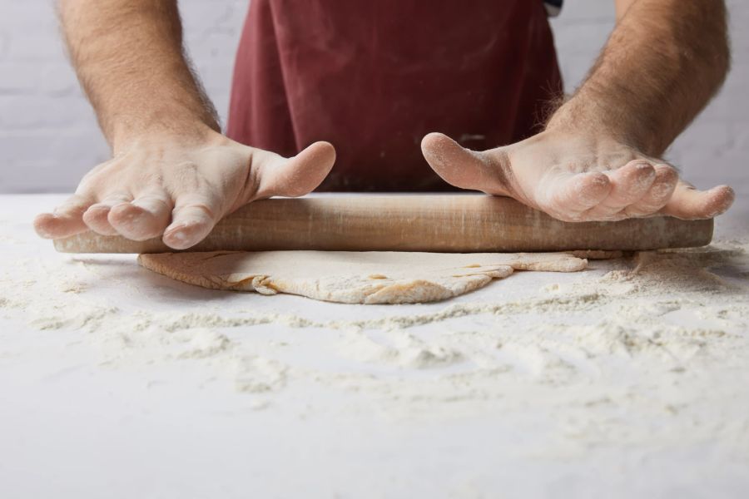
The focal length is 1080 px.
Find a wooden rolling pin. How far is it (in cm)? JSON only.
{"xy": [409, 229], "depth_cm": 71.1}
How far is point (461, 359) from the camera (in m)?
0.520
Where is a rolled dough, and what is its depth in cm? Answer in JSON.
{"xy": [351, 271], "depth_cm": 64.7}
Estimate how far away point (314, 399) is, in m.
0.485
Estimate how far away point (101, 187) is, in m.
0.670
